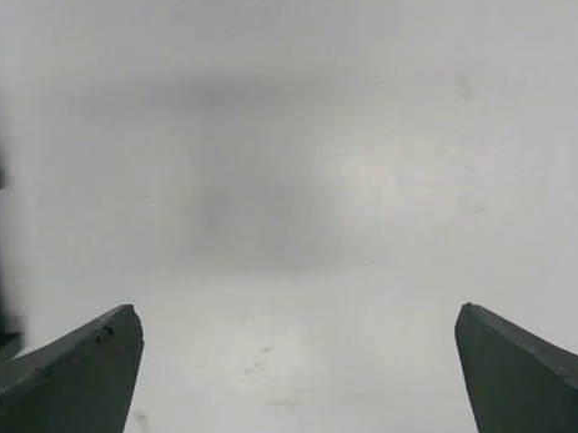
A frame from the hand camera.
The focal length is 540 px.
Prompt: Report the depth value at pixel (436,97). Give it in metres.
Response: around 0.294 metres

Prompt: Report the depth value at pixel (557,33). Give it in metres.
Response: around 0.293 metres

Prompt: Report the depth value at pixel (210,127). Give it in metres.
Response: around 0.288 metres

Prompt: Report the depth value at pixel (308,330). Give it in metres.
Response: around 0.309 metres

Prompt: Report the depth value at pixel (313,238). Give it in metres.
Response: around 0.301 metres

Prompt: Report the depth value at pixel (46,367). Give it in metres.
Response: around 0.097 metres

